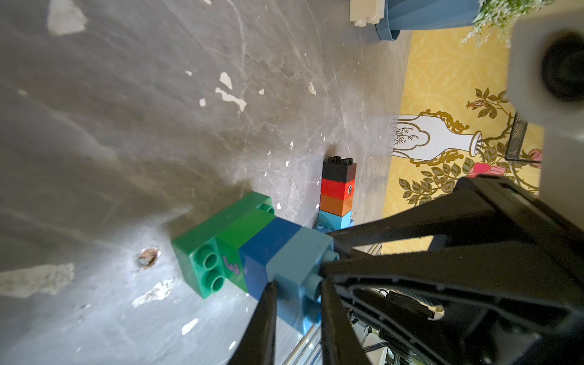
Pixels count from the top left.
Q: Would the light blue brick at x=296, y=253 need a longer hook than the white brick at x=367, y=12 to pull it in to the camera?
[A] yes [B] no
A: B
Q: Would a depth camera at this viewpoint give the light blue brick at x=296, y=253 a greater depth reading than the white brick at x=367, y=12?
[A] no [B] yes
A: A
